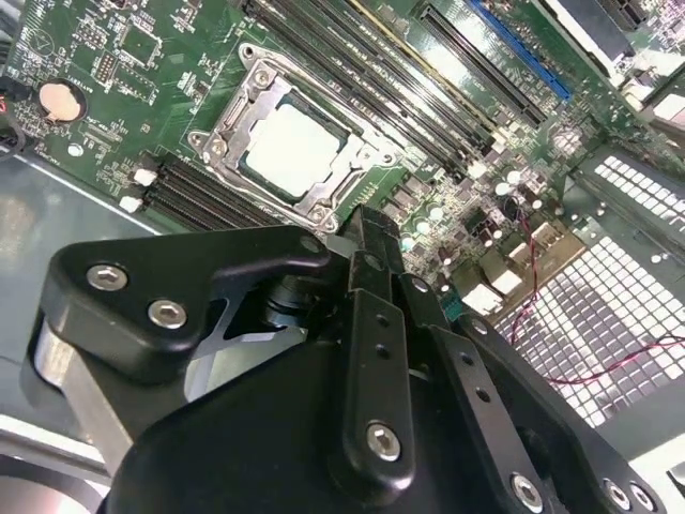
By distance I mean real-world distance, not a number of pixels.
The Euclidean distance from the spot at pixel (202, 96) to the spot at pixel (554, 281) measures 229 mm.
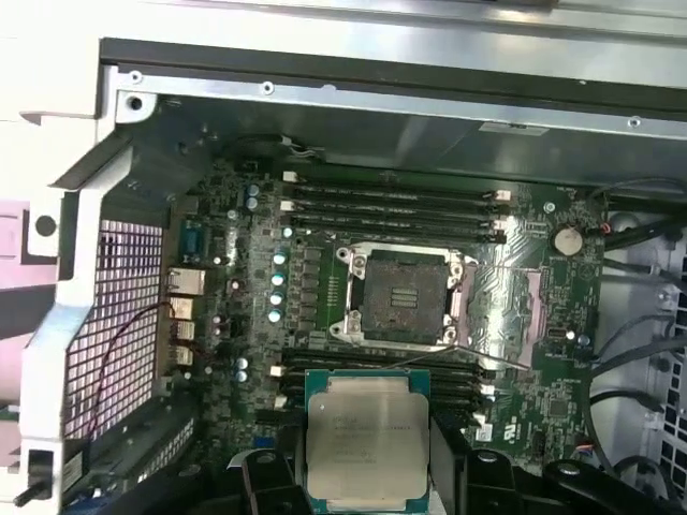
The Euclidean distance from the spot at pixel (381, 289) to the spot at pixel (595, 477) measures 211 mm.
